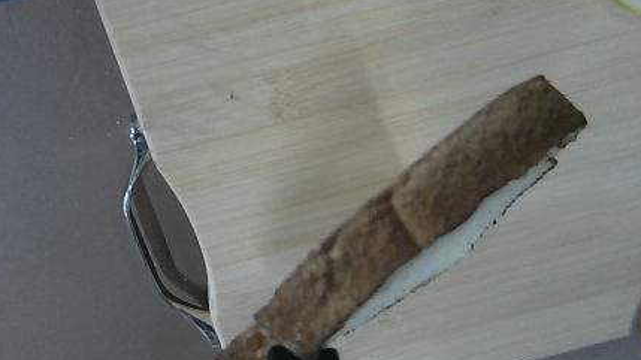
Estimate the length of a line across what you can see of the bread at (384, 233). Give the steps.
True size ≈ 2.0 cm
Edge pixels: (363, 207), (425, 282)
Apparent size = √((425 − 363)² + (282 − 207)²) = 97 px
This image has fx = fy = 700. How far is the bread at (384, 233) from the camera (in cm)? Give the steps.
Depth = focal length × true size ÷ apparent size = 700 × 2.0 ÷ 97 = 14.4 cm
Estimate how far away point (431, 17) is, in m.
0.223
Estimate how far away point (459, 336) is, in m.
0.311
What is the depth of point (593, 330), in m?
0.322
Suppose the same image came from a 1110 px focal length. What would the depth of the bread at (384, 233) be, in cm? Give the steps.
Depth = focal length × true size ÷ apparent size = 1110 × 2.0 ÷ 97 = 22.9 cm
